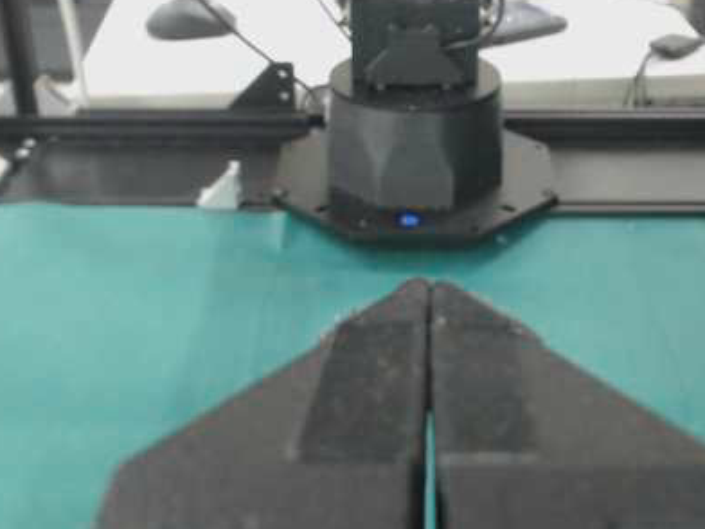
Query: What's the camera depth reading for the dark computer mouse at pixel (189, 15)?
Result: 1169 mm
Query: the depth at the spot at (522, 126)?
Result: 931 mm
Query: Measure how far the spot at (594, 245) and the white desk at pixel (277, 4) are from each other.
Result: 594 mm
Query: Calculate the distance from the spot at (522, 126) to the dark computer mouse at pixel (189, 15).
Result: 403 mm
